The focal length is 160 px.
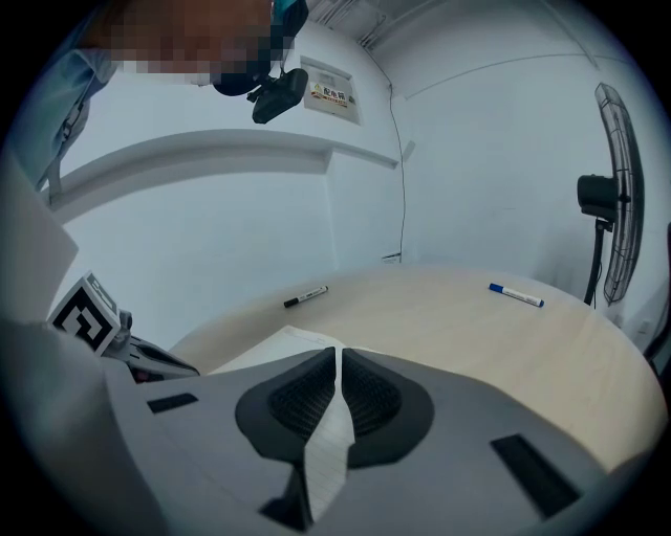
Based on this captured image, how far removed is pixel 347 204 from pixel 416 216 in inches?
28.27

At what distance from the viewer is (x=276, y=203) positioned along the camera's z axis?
853 mm

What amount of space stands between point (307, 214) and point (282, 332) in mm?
834

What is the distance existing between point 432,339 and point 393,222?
1256 millimetres

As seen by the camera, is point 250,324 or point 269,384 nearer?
point 269,384

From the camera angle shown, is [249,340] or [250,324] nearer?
[249,340]

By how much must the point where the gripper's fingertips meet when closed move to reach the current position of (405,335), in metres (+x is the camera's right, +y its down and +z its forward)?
(0.123, 0.061, 0.143)

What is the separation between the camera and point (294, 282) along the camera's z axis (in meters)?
0.992

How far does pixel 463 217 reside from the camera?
1017 mm

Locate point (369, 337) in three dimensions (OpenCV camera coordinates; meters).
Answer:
(0.055, 0.119, 0.260)

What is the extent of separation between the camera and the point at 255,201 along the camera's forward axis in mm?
782

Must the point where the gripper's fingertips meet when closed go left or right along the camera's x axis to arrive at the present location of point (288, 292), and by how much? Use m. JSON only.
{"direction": "left", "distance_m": 0.171}

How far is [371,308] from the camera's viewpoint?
0.364 meters

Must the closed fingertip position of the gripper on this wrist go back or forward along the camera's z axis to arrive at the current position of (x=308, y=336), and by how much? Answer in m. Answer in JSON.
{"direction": "forward", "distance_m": 0.176}

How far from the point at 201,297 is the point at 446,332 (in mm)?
1014

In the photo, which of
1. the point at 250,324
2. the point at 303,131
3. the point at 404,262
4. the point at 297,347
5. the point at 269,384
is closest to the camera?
the point at 269,384

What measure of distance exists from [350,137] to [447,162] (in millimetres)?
792

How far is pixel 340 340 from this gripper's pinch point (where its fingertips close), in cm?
17.1

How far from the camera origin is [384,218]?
124.1 centimetres

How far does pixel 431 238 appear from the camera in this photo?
127.7cm

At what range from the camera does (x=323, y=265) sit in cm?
110.5

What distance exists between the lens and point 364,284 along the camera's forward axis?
21.39 inches

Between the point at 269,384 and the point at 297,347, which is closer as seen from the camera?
the point at 269,384

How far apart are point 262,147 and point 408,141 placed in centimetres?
121.1

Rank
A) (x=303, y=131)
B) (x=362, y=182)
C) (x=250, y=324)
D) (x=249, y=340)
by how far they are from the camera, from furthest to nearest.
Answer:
(x=362, y=182)
(x=303, y=131)
(x=250, y=324)
(x=249, y=340)

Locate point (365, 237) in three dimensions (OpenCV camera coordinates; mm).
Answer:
(205, -243, 1158)

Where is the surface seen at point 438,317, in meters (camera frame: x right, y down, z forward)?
(0.202, 0.097, 0.279)
